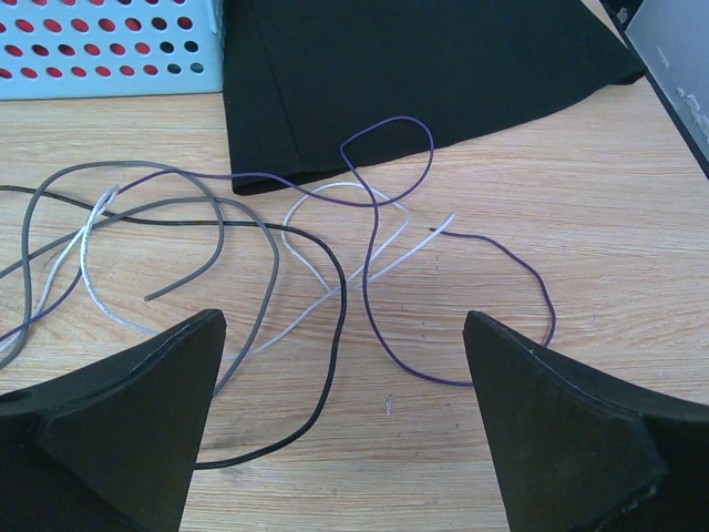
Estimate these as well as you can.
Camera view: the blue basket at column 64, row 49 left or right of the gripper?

Left.

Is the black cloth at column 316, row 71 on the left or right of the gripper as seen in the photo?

Left.

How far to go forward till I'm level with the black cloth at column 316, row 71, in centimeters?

19.6 centimeters.

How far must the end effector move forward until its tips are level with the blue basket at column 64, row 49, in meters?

0.192 meters.

